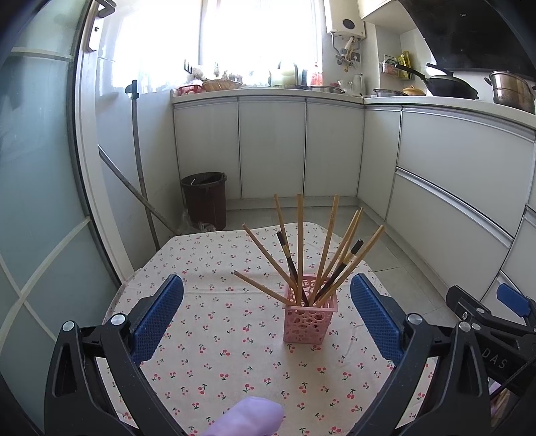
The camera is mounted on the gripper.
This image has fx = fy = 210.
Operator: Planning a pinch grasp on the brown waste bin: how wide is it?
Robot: 22.0 cm.
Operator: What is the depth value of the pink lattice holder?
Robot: 28.0 cm.
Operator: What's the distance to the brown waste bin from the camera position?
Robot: 99.6 cm.
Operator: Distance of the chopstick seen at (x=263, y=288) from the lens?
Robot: 22.2 cm.
